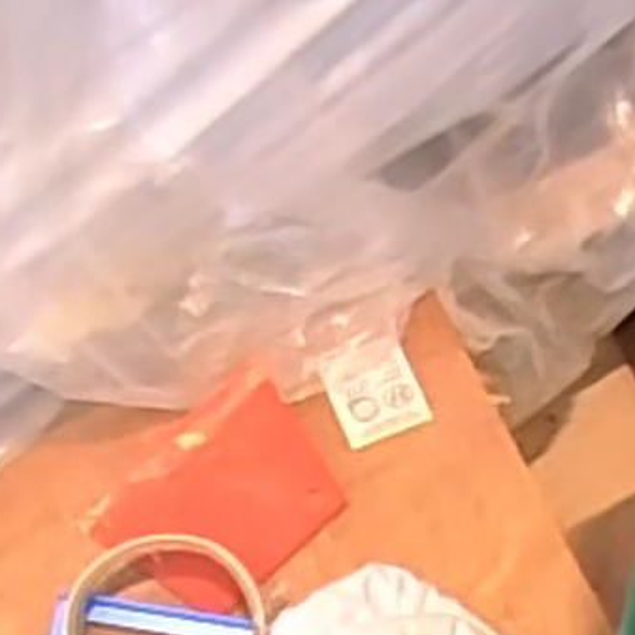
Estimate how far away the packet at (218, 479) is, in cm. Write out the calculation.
Edge pixels: (100, 546), (268, 378)
Physical size ≈ 10.9 cm
Apparent size = √((268 − 100)² + (546 − 378)²) = 238 px
Focal length ≈ 1510 px
Distance from the camera = focal length × physical size / apparent size = 1510 × 10.9 / 238 = 69.2 cm
